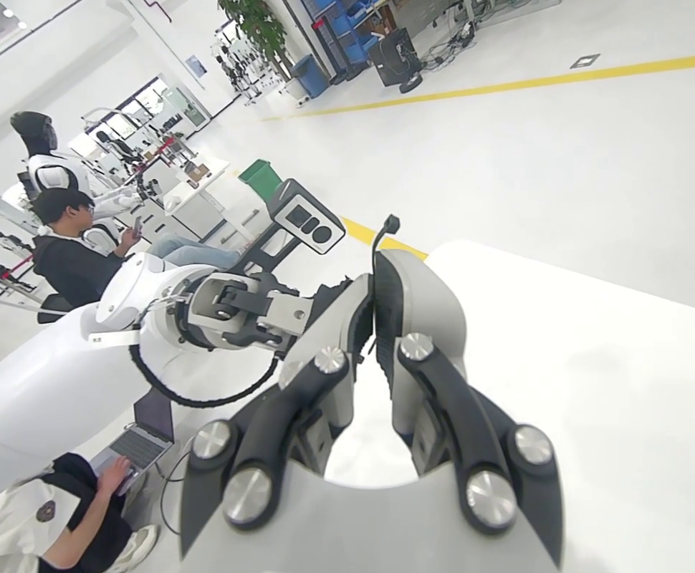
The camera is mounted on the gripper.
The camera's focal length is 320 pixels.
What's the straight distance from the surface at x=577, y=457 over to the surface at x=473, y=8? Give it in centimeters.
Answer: I'd say 439 centimeters.
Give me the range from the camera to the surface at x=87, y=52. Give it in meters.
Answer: The camera is 4.86 meters from the surface at x=87, y=52.
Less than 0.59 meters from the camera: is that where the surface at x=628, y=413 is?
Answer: Yes
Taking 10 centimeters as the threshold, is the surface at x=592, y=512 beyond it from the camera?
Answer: Yes
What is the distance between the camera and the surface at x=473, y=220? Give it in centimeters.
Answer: It's roughly 156 centimeters from the lens.
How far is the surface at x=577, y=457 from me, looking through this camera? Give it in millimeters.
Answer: Around 291 millimeters.
